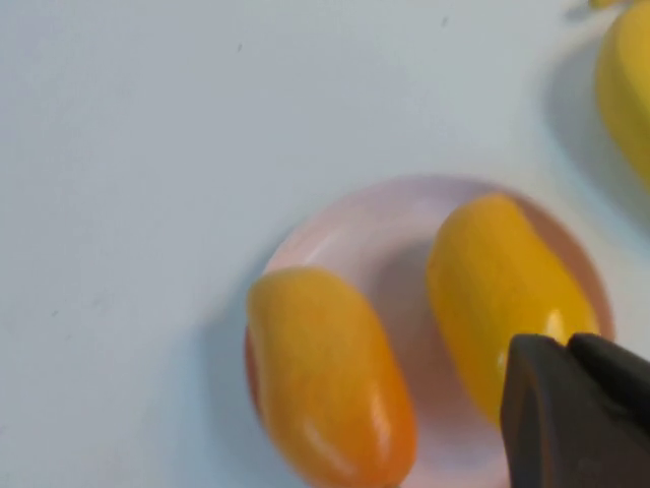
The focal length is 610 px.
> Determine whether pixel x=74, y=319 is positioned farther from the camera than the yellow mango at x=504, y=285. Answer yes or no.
yes
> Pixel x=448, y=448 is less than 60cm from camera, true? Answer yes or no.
yes
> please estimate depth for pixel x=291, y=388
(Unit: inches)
It's 10.6in away.
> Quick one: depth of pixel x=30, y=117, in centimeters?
Estimated at 49.9cm.
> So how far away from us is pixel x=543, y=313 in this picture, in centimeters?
Around 25.6cm.
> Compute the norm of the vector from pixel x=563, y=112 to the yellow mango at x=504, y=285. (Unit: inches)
About 6.4in, straight-line.
